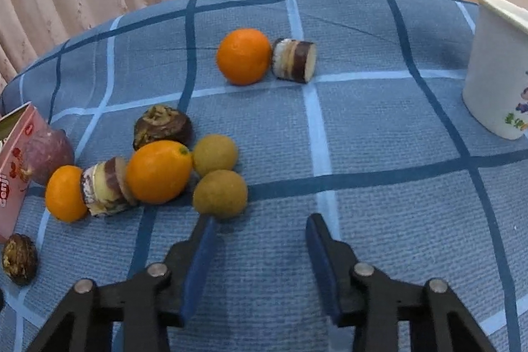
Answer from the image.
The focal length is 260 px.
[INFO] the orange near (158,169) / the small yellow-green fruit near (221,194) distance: 4cm.
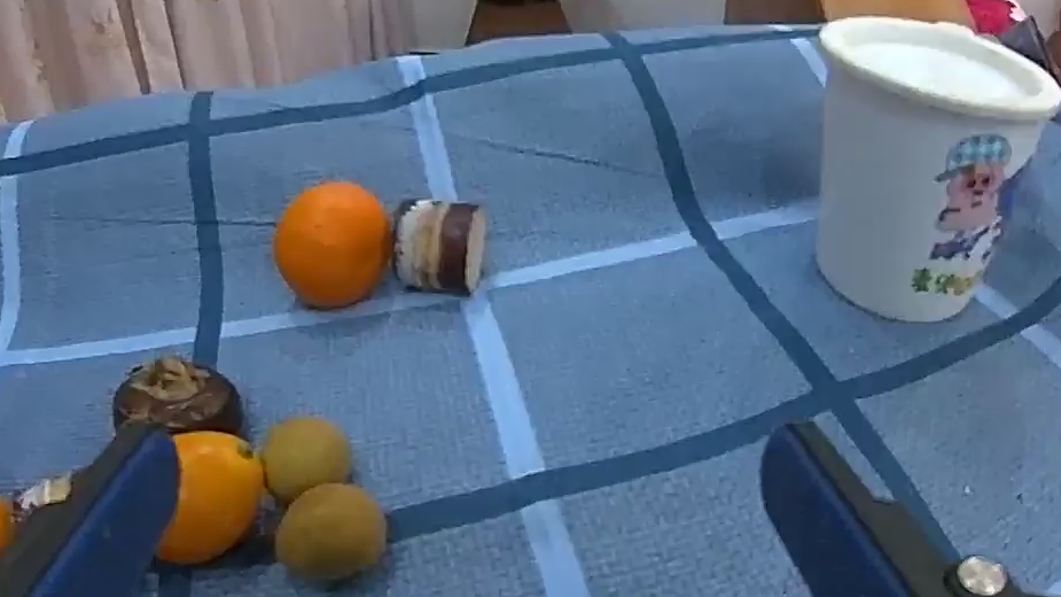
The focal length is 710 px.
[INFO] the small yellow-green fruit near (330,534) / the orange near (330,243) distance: 12cm.
